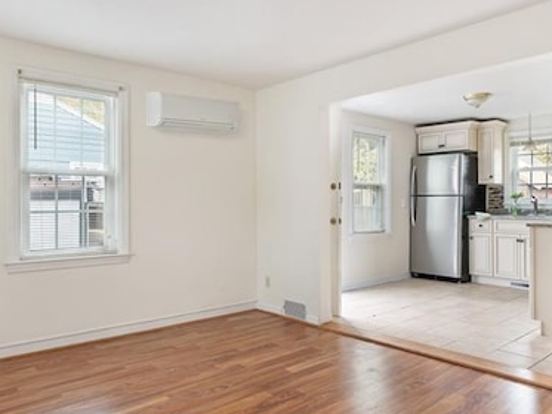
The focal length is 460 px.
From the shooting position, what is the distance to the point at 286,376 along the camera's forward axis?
9.63 ft

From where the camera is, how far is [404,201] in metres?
6.74

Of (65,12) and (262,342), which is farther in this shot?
(262,342)

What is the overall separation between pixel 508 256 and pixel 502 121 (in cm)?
186

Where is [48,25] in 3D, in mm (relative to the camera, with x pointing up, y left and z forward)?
(1195, 1507, 3200)

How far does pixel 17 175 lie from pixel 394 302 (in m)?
3.82

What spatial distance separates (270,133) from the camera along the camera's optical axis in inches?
187

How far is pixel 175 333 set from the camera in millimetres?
4010

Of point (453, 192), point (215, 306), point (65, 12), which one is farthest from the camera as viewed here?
point (453, 192)

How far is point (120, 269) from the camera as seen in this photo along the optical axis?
398cm

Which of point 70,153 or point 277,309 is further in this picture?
point 277,309

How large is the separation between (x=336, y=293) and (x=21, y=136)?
296cm

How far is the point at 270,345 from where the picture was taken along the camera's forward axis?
11.9 ft

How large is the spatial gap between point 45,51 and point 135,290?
2.02 m

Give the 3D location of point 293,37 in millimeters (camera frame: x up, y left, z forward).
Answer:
(1201, -131, 3360)

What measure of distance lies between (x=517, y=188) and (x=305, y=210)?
3893mm

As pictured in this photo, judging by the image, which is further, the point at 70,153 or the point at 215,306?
the point at 215,306

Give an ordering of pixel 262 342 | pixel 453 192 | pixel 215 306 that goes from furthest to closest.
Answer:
pixel 453 192 > pixel 215 306 > pixel 262 342

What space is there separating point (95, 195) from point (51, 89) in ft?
2.88

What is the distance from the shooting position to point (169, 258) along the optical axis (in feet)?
14.0

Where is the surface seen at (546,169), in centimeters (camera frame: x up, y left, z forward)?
(51, -372, 624)

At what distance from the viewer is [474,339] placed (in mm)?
3621

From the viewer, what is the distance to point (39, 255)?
3.60m
